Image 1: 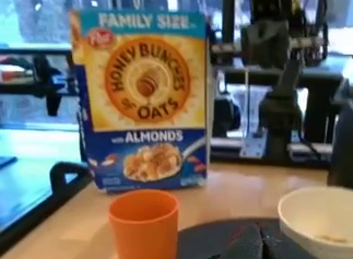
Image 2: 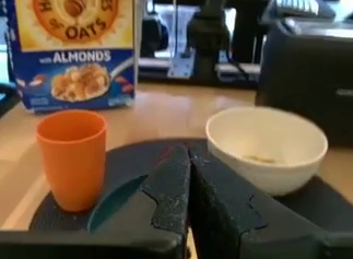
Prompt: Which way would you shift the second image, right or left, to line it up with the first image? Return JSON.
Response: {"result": "right"}

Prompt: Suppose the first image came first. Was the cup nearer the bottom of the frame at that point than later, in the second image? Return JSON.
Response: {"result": "yes"}

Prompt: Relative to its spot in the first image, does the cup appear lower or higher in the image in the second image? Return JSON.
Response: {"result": "higher"}

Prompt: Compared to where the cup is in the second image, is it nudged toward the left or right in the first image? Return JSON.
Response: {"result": "right"}

